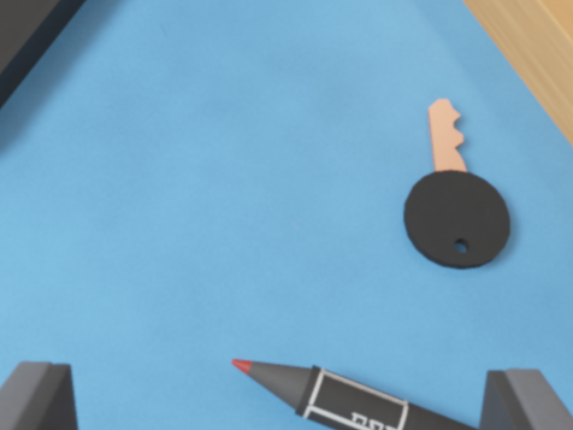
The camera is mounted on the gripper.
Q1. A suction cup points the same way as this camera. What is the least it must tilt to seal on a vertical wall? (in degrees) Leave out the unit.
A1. 63

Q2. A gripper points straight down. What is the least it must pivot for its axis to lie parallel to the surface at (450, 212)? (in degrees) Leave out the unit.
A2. 90

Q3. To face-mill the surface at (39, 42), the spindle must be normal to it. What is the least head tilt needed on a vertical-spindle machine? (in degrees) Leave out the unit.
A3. 90

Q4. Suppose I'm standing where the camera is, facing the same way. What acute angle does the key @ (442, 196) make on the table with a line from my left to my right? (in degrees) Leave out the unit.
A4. 70

